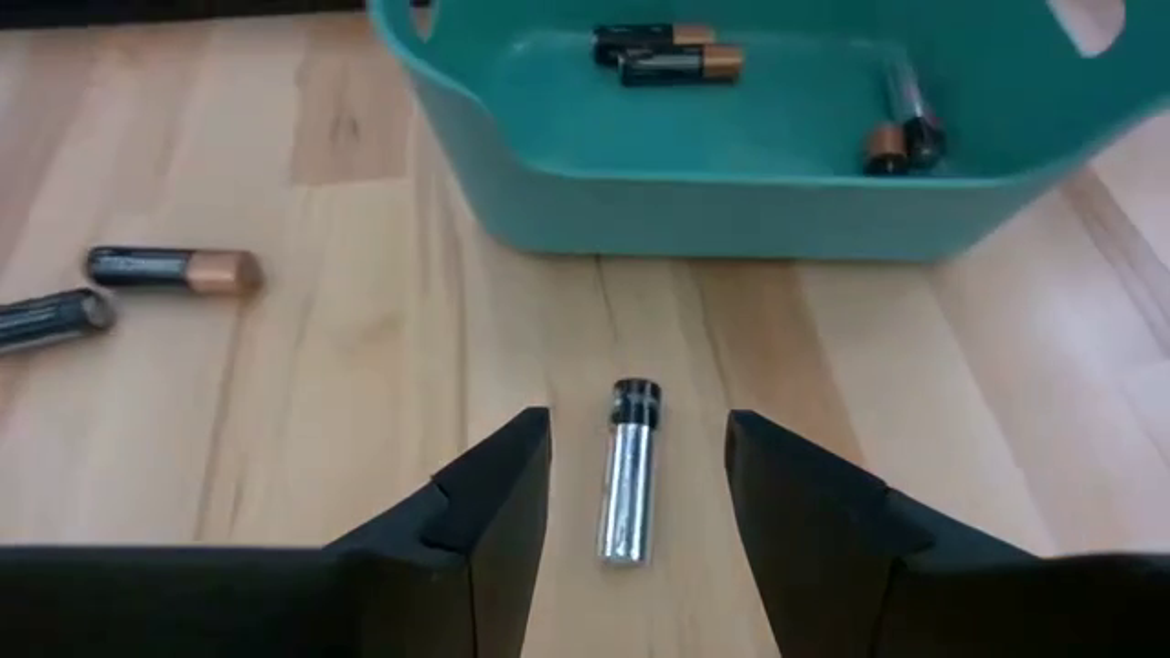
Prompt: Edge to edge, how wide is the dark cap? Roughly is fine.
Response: ~14 mm.

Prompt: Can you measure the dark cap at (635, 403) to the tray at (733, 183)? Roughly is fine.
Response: ~65 mm.

